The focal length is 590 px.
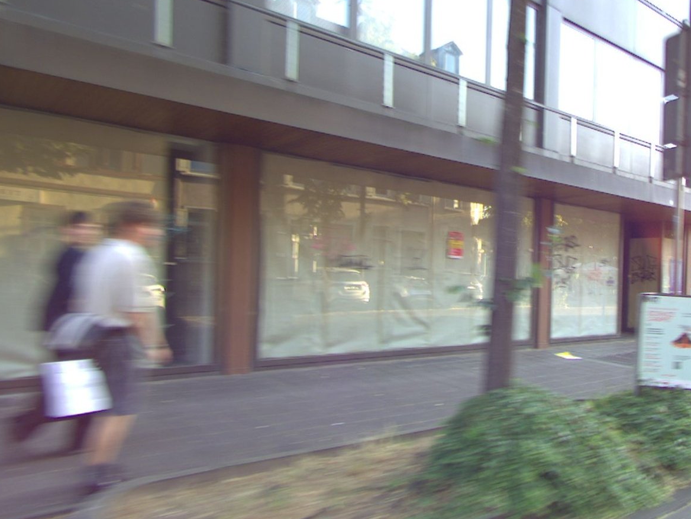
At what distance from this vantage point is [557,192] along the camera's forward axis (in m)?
10.4

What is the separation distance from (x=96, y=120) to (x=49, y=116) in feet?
1.41

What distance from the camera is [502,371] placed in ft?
26.5

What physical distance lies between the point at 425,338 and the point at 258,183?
3540 millimetres

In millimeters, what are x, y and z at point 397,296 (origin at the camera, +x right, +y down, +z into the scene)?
(800, 543, 8941)

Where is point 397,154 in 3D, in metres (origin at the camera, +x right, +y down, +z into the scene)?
(0.71, -1.35, 7.88)

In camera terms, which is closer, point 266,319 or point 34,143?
point 34,143

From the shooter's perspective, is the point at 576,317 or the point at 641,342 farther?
the point at 576,317

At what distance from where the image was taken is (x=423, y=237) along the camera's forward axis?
919 cm

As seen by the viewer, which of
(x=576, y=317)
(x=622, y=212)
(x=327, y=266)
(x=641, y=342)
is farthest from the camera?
(x=622, y=212)

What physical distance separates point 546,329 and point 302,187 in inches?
221

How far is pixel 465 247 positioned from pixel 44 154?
19.6 feet

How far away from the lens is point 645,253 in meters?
13.8

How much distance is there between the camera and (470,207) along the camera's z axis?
978 centimetres

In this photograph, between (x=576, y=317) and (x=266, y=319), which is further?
(x=576, y=317)

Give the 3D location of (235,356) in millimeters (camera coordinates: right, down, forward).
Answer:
(-1335, 1152, 7382)

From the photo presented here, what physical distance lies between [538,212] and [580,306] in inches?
90.7

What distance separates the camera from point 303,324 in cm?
803

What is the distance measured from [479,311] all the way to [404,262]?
1839 millimetres

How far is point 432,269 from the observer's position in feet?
30.5

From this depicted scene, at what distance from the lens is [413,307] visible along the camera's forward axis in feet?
29.7

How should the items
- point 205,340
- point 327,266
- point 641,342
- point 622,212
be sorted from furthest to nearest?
point 622,212 > point 327,266 > point 205,340 > point 641,342

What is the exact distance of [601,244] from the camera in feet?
39.1
